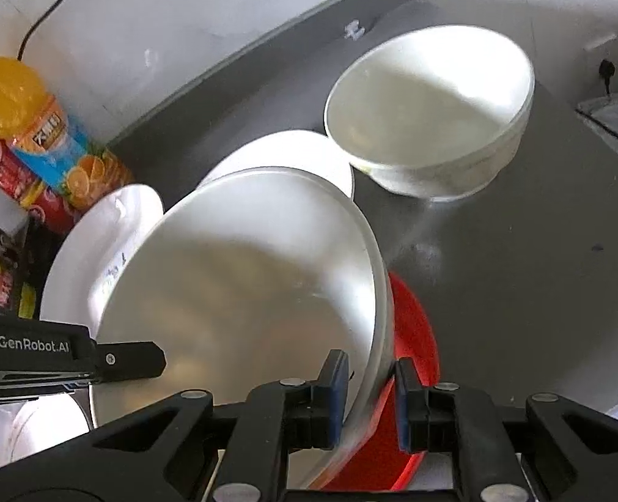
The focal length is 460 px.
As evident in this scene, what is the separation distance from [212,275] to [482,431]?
0.15 metres

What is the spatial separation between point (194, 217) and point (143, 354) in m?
0.06

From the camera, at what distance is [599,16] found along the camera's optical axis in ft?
1.75

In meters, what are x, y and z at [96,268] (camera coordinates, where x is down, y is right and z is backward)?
(0.018, -0.236, -0.470)

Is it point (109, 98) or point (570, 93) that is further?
point (570, 93)

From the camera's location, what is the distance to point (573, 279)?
239mm

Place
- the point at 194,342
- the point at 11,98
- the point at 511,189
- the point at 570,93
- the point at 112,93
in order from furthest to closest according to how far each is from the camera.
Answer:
1. the point at 570,93
2. the point at 112,93
3. the point at 11,98
4. the point at 511,189
5. the point at 194,342

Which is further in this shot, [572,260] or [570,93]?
[570,93]

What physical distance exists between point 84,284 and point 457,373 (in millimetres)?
399

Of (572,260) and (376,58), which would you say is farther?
(376,58)

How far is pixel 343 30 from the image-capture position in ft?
1.63

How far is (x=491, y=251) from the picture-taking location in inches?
10.91

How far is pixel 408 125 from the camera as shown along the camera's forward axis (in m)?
0.35

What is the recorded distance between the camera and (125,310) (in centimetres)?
19.5

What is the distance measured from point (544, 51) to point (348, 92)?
43.6 centimetres

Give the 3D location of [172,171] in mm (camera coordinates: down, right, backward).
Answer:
(-90, -157, -505)

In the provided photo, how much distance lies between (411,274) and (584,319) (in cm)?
11.5

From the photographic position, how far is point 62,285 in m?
0.46

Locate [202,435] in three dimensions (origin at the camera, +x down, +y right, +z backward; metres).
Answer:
(0.035, -0.021, -0.082)

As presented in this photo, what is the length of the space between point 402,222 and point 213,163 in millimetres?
237

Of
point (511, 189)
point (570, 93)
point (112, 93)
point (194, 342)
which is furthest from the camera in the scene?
point (570, 93)

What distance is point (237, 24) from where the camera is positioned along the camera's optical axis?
473 mm

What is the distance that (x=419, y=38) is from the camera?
0.31 meters
